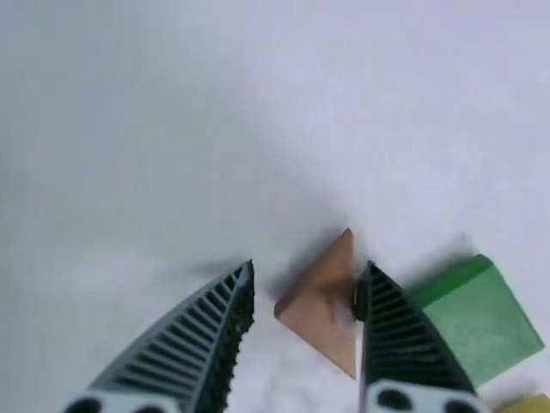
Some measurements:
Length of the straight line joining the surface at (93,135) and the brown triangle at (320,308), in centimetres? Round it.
I'd say 9 cm.

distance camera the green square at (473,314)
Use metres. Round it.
Maybe 0.12 m.

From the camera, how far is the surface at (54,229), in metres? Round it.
Somewhere near 0.12 m.

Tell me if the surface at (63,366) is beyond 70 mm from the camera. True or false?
true

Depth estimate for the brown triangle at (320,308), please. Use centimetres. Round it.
That's 12 cm.

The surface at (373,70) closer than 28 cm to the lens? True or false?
true

